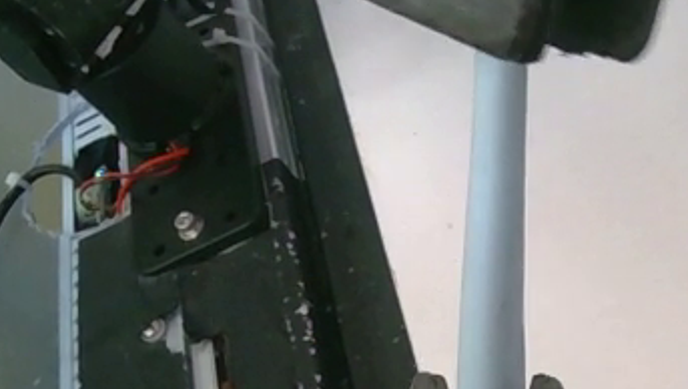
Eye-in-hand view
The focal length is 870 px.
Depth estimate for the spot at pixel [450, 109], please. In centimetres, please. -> Somewhere near 42.0 centimetres.
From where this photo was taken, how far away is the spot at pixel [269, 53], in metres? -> Its depth is about 0.513 metres.
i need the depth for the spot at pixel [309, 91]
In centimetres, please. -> Looks like 48.1 centimetres.
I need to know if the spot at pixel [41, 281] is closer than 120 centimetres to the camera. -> Yes
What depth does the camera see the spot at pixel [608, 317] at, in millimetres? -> Estimated at 321 millimetres.
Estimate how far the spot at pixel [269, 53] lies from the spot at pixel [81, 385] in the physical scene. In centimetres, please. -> Somewhere around 20.7 centimetres.
